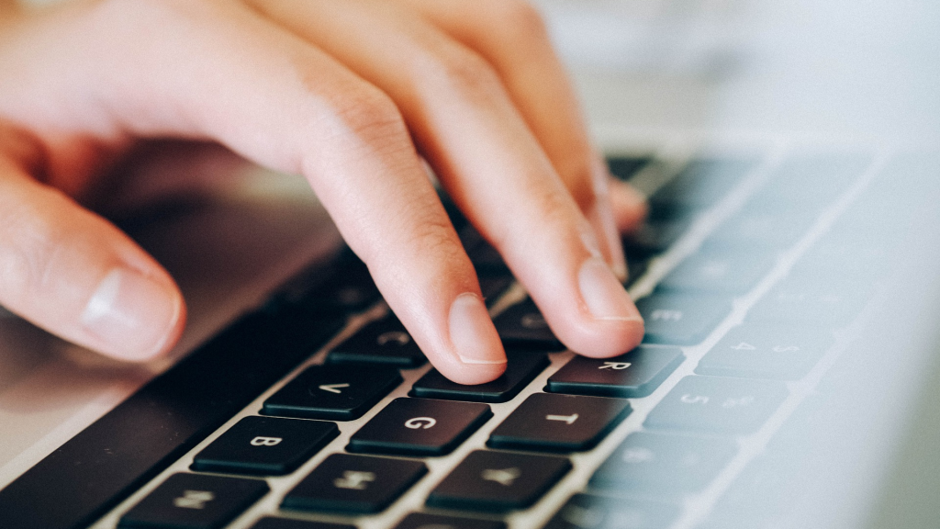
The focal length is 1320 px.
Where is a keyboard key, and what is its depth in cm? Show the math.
Location: (265, 445)
Edge pixels: (194, 460), (339, 432)
Apparent size = √((339 − 194)² + (460 − 432)²) = 148 px
Real size ≈ 2.1 cm
Depth = focal length × real size / apparent size = 1320 × 2.1 / 148 = 18.7 cm
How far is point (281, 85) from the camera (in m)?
0.230
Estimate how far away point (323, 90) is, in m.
0.229
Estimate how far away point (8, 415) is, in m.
0.208
